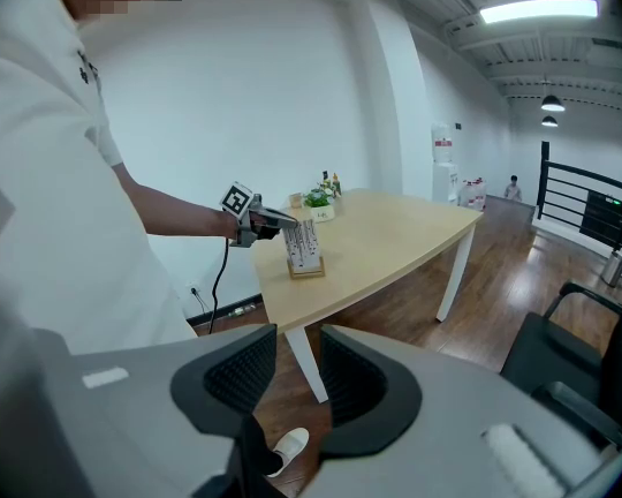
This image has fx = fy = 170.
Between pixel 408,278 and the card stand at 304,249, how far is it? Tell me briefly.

Straight line: 1.29m.

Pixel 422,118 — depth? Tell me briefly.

About 1.20m from the camera.

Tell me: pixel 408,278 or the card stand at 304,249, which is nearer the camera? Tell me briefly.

The card stand at 304,249 is closest.

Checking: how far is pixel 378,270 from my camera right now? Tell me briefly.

0.47m or so.

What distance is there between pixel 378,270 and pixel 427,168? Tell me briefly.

It comes to 1.60m.

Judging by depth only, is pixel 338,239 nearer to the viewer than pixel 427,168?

Yes.

